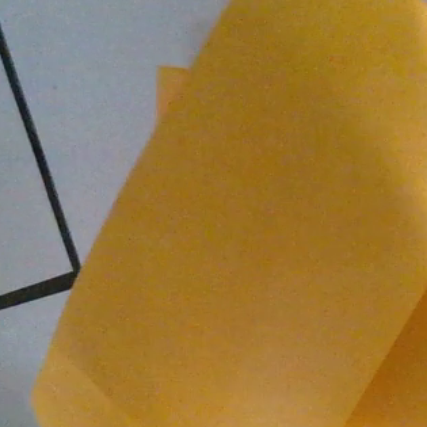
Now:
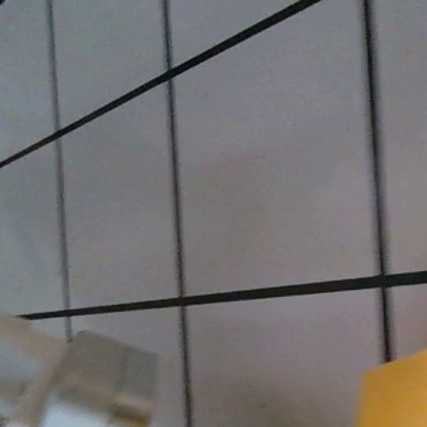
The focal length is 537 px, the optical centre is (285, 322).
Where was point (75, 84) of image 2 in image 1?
out of view
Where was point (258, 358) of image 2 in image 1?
[7, 387]
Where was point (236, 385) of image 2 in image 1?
[1, 420]
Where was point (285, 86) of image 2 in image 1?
out of view
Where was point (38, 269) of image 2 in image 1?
out of view
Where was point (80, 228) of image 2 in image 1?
out of view
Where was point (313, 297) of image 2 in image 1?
[26, 307]
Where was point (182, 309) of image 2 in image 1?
out of view
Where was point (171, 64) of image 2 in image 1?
out of view
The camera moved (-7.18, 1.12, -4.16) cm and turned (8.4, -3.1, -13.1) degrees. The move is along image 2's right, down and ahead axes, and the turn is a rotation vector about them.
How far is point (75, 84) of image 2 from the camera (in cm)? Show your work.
Same point in image 1: out of view, so can't triangulate
Depth ≈ 28.4 cm
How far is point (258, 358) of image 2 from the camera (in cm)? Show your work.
Same point in image 1: (7, 387)
Lens distortion: small
With the camera's turn undone = (7, 387) rotated by (-8.4, 3.1, 13.1) degrees = (21, 403)
Disparity in x = 21 − 258 = -237 px
Pixels from centre = 21 − 285 = -264 px
Depth = (focal length × move right − pixels from centre × move ahead) ÷ disparity = (537 × (-7.18) − (-264) × (-4.16)) ÷ (-237) = (-3855.66 − 1098.24) ÷ (-237) = -4953.9 ÷ (-237) = 20.9 cm
